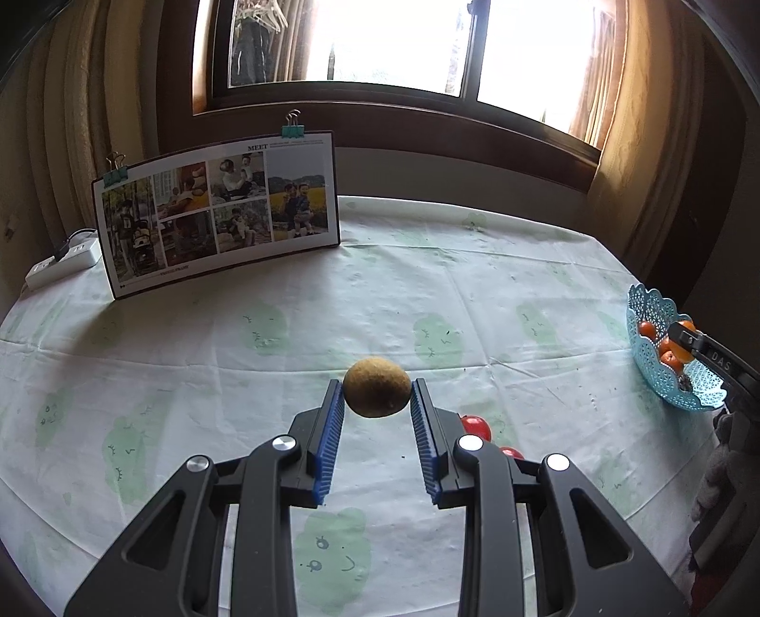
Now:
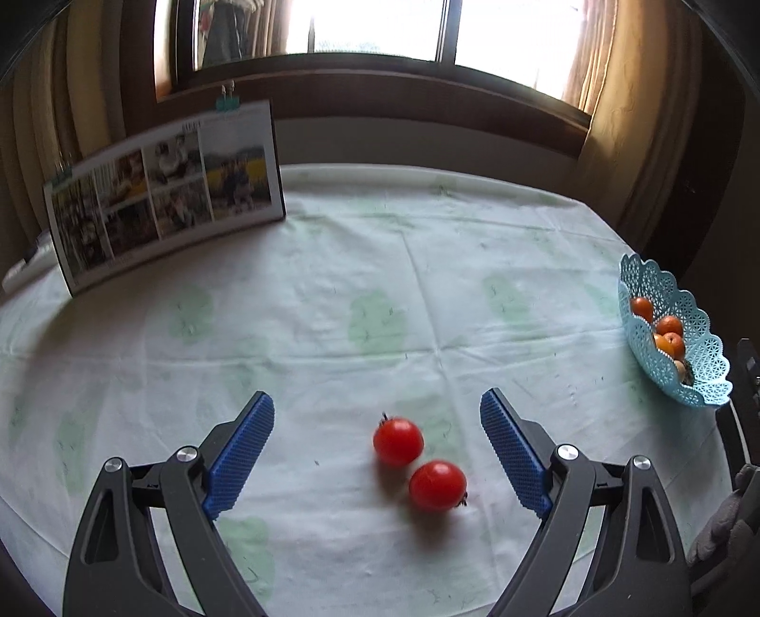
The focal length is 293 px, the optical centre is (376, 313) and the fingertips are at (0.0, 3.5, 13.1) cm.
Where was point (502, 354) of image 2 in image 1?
[537, 369]
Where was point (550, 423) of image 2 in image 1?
[577, 423]
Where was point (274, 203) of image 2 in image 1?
[331, 230]
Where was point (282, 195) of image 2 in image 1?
[338, 223]
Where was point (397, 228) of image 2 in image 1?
[442, 260]
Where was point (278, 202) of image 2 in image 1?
[334, 229]
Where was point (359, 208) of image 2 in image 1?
[405, 239]
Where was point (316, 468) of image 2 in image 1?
[403, 462]
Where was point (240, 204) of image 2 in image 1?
[299, 228]
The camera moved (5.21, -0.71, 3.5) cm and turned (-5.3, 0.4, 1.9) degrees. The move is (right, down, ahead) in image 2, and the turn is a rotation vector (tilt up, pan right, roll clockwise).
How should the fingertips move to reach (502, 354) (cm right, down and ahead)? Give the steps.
Match in image 1: (537, 369)
Lens distortion: too large to triangulate
Depth by eye ≈ 20.6 cm
Right of the camera ≈ 9.6 cm
Down from the camera ≈ 3.1 cm
Offset = (right, down, depth) − fingertips = (9.6, 3.1, 20.6) − (0.0, 3.5, 13.1) = (9.6, -0.4, 7.5) cm
Would closing now pinch that exact spot? no
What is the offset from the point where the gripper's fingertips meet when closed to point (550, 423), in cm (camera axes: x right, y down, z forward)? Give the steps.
Match in image 1: (577, 423)
Lens distortion: too large to triangulate
Depth by eye ≈ 16.7 cm
Right of the camera ≈ 12.1 cm
Down from the camera ≈ 7.7 cm
Offset = (right, down, depth) − fingertips = (12.1, 7.7, 16.7) − (0.0, 3.5, 13.1) = (12.1, 4.2, 3.6) cm
Would closing now pinch that exact spot? no
